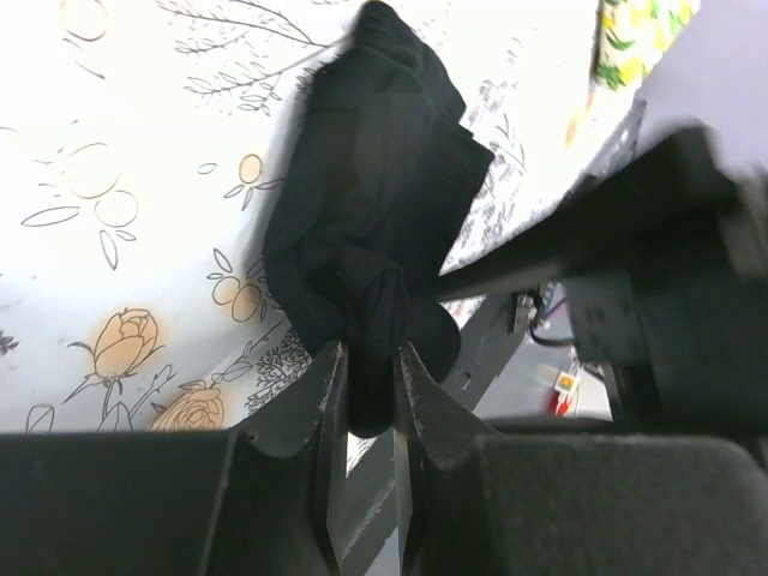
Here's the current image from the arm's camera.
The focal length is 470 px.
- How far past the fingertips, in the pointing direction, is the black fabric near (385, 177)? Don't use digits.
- Forty-three millimetres.
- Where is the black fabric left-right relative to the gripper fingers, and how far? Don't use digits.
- Right by five millimetres.
